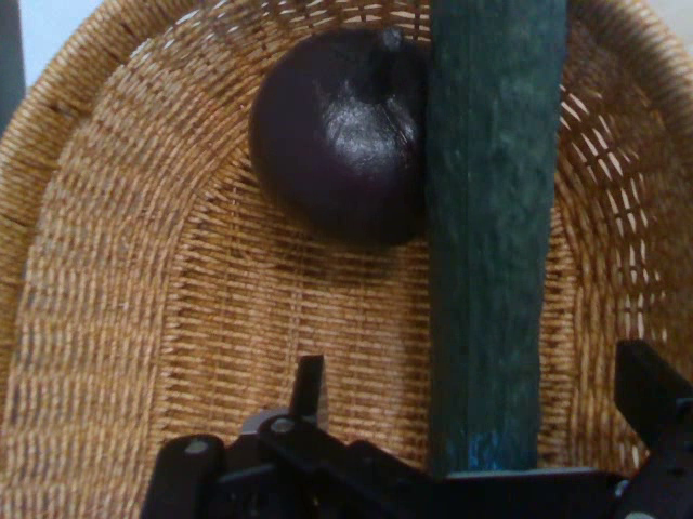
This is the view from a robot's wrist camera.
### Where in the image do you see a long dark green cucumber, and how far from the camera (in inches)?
x=486, y=216, 7 inches

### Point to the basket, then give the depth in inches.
x=130, y=323, 11 inches

